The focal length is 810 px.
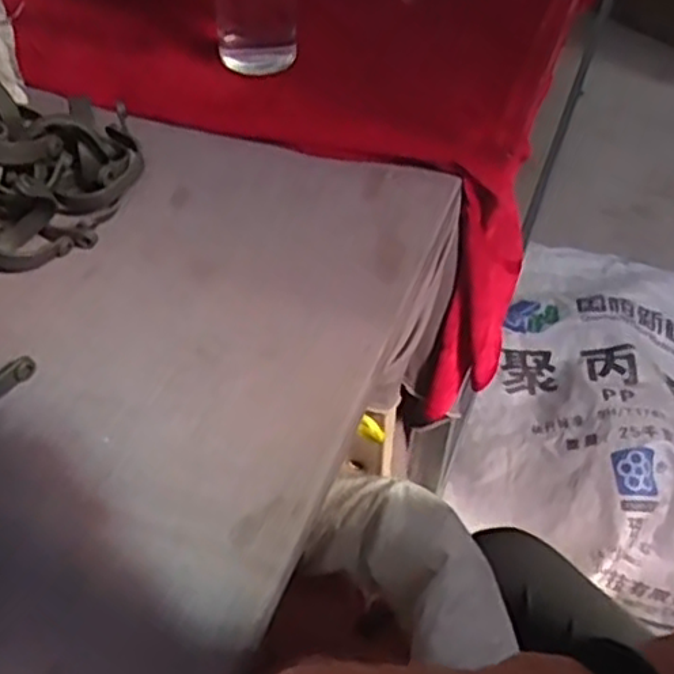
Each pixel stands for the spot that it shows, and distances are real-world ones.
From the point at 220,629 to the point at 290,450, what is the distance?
0.337 ft

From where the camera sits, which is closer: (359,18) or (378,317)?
(378,317)

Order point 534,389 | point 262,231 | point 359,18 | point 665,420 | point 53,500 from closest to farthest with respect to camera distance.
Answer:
point 53,500 → point 262,231 → point 359,18 → point 665,420 → point 534,389

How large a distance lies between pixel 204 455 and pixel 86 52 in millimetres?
458

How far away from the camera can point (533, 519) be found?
1180mm

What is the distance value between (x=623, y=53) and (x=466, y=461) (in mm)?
1758

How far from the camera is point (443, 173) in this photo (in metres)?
0.63

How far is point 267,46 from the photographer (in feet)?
2.46

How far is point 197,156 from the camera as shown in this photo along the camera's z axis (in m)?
0.66

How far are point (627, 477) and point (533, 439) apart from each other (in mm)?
163

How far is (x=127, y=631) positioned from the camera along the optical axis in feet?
1.30

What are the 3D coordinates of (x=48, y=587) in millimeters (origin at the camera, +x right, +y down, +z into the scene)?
(-139, 120, 410)

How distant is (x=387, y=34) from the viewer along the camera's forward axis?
0.82 meters

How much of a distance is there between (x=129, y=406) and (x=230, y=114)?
31.8 centimetres

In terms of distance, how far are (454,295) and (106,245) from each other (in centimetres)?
29.1

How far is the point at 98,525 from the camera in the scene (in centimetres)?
43.2

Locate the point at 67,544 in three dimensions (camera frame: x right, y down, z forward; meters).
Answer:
(-0.135, 0.103, 0.425)

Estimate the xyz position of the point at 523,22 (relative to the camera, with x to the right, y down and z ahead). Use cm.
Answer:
(19.2, -32.4, 80.3)

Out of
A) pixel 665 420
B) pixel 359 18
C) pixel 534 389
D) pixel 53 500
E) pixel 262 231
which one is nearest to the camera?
pixel 53 500

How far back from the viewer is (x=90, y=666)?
15.17 inches

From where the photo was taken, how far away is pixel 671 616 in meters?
1.09

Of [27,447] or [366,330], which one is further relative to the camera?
[366,330]
